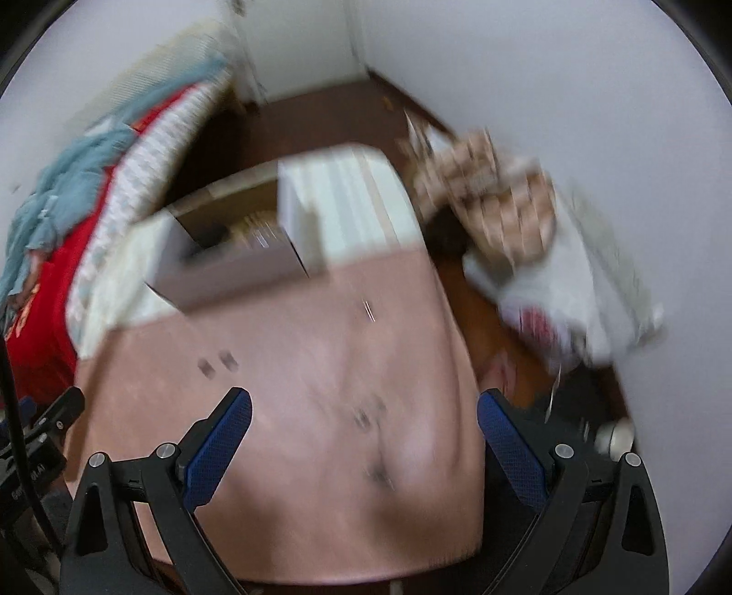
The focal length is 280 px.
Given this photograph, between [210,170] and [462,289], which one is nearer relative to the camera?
[462,289]

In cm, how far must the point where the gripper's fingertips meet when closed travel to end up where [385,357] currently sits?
12.3

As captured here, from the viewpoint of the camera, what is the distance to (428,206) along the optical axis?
2.007ft

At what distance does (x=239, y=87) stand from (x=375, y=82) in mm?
1042

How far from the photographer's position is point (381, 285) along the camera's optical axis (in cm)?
28.4

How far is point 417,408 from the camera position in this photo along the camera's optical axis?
22.8 cm

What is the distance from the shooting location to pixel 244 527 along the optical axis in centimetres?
18.9

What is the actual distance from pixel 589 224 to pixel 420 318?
597 millimetres

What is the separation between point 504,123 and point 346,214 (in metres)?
0.75

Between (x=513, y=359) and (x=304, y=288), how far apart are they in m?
0.57

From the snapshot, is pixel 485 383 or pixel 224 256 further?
pixel 485 383

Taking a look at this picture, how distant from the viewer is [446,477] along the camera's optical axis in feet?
0.65

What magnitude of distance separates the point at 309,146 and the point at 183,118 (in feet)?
2.09

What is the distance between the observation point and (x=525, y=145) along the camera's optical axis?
24.83 inches

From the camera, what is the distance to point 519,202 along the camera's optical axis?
0.57 meters

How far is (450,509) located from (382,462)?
74mm

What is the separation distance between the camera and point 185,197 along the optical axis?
3.820 feet

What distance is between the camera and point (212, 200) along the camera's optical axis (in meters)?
0.30

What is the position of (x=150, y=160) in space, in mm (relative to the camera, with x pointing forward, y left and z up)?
(562, 631, 442)

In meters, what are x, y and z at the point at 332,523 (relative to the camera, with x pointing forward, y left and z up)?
(0.189, 0.027, -0.180)

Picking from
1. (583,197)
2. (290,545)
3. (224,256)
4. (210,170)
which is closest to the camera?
(290,545)

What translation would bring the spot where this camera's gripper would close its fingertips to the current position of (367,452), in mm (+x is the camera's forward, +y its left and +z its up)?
(87, -1, -82)

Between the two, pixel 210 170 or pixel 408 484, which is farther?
pixel 210 170

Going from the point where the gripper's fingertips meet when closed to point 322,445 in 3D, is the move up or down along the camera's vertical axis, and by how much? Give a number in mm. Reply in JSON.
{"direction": "down", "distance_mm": 79}

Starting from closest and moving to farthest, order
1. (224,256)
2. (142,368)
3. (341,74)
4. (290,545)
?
(290,545) < (224,256) < (142,368) < (341,74)

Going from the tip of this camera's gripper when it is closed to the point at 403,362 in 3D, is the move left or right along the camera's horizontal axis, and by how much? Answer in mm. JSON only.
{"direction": "right", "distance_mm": 33}

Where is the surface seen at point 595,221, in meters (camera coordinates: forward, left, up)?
(0.482, -0.552, 0.215)
